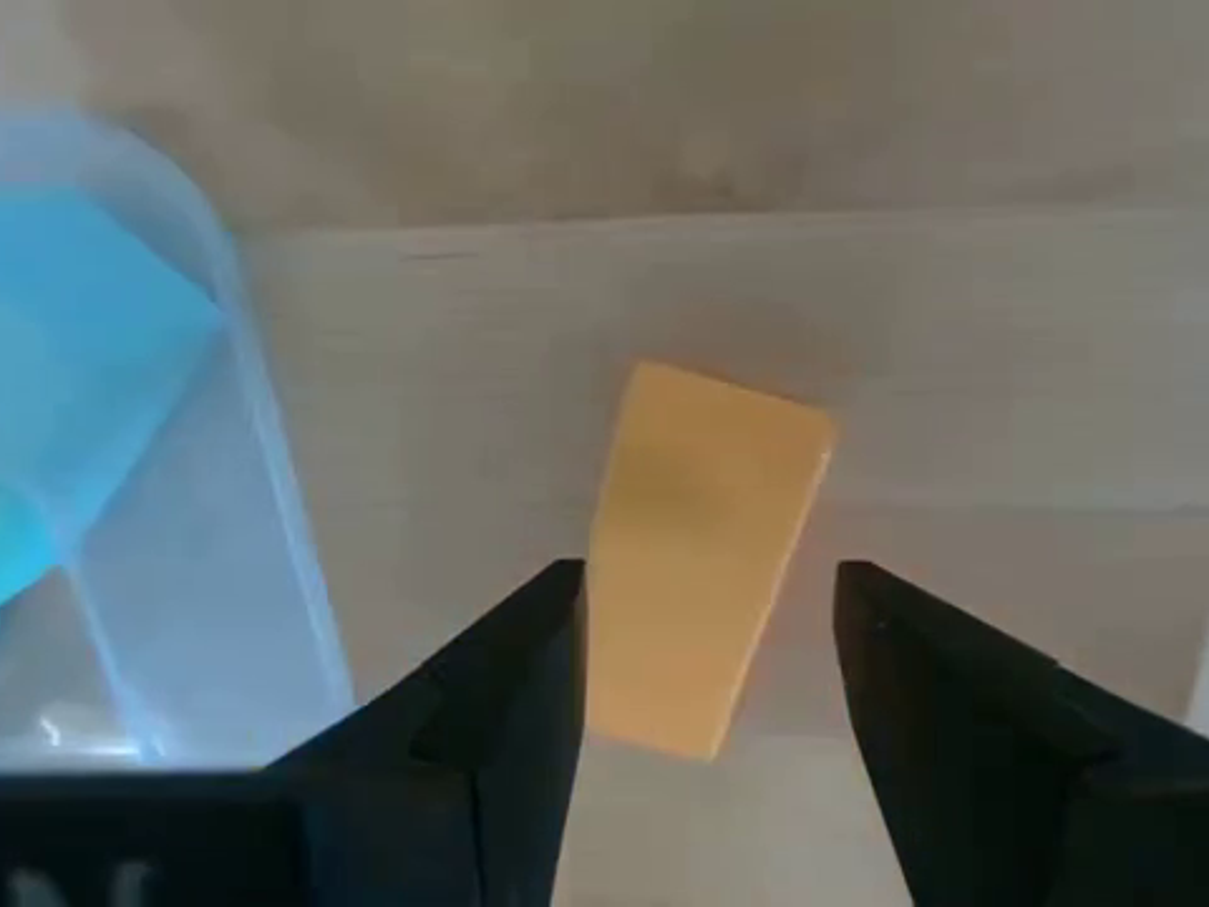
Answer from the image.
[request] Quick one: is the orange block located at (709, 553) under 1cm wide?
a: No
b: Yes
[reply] a
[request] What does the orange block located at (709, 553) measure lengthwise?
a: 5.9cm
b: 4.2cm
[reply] a
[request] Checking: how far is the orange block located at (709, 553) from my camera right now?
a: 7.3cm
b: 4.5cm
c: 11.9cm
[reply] c
